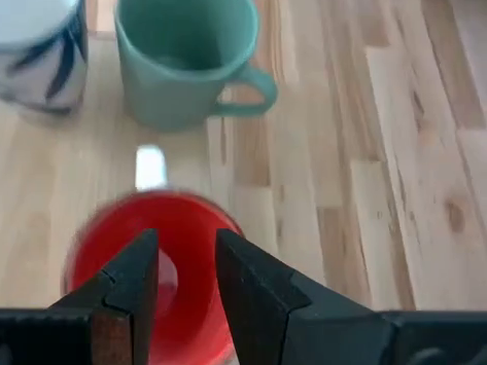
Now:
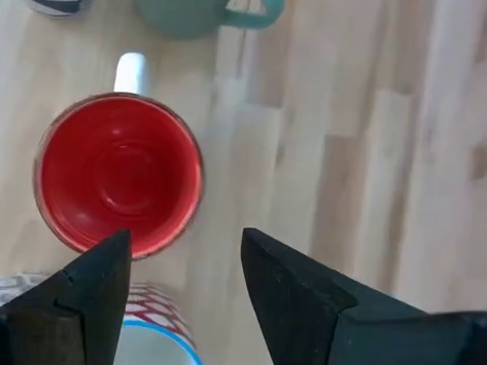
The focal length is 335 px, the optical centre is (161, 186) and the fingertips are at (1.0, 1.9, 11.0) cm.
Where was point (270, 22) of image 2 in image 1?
[262, 110]
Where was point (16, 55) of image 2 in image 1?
[3, 163]
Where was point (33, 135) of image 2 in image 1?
[25, 245]
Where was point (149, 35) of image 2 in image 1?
[141, 131]
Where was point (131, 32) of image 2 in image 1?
[123, 129]
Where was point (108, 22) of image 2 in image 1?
[100, 122]
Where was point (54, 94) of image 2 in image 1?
[46, 198]
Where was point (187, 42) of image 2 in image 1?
[178, 134]
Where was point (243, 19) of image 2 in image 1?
[232, 110]
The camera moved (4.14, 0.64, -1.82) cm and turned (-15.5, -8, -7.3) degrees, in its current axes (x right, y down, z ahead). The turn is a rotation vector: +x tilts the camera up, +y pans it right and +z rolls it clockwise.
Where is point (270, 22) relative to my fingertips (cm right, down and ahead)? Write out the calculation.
Same point in image 1: (262, 110)
Lens distortion: small
Without the rotation = (262, 110) rotated by (15.5, 8, 7.3) degrees = (347, 18)
Parallax in x = 347 - 270 = 77 px
Pixels from centre = 347 - 161 = 186 px
Depth = (focal length × move right - pixels from centre × move ahead) / parallax = (335 × 4.14 - 186 × (-1.82)) / 77 = (1386.9 - (-338.52)) / 77 = 1725.42 / 77 = 22.4 cm
Right of the camera ≈ 7.4 cm
Down from the camera ≈ -11.2 cm
From the fingertips = (right, down, depth) - fingertips = (7.4, -11.2, 22.4) - (1.0, 1.9, 11.0) = (6.4, -13.1, 11.4) cm
Would the fingertips close on that exact spot? no
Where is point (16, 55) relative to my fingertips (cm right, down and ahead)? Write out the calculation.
Same point in image 1: (3, 163)
Lens distortion: small
Without the rotation = (3, 163) rotated by (15.5, 8, 7.3) degrees = (59, 54)
Parallax in x = 59 - 16 = 43 px
Pixels from centre = 59 - 161 = -102 px
Depth = (focal length × move right - pixels from centre × move ahead) / parallax = (335 × 4.14 - (-102) × (-1.82)) / 43 = (1386.9 - 185.64) / 43 = 1201.26 / 43 = 27.9 cm
Right of the camera ≈ -12.1 cm
Down from the camera ≈ -11.1 cm
From the fingertips = (right, down, depth) - fingertips = (-12.1, -11.1, 27.9) - (1.0, 1.9, 11.0) = (-13.1, -13.0, 16.9) cm
Would the fingertips close on that exact spot? no
